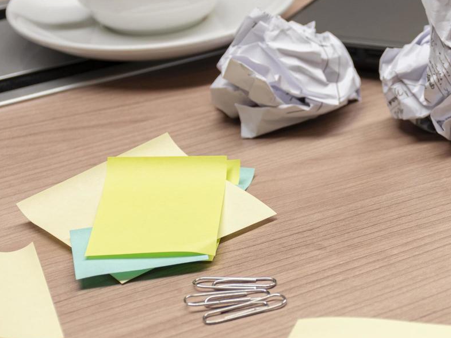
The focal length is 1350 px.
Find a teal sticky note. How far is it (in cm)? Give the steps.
Pixel: (117, 263)
Edges: (73, 256), (207, 260)
Size in the image = sqrt((207 - 73)^2 + (260 - 256)^2) = 134 px
Actual size ≈ 5.2 cm
Distance = focal length * actual size / size in the image = 1350 * 5.2 / 134 = 52.4 cm
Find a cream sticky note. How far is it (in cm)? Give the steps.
Pixel: (88, 193)
Edges: (18, 203), (272, 210)
Size in the image = sqrt((272 - 18)^2 + (210 - 203)^2) = 254 px
Actual size ≈ 10.6 cm
Distance = focal length * actual size / size in the image = 1350 * 10.6 / 254 = 56.3 cm
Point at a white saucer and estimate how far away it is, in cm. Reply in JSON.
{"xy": [120, 46], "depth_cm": 66.5}
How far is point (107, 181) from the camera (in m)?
0.567
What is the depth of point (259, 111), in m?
0.607
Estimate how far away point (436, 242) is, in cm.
53.4
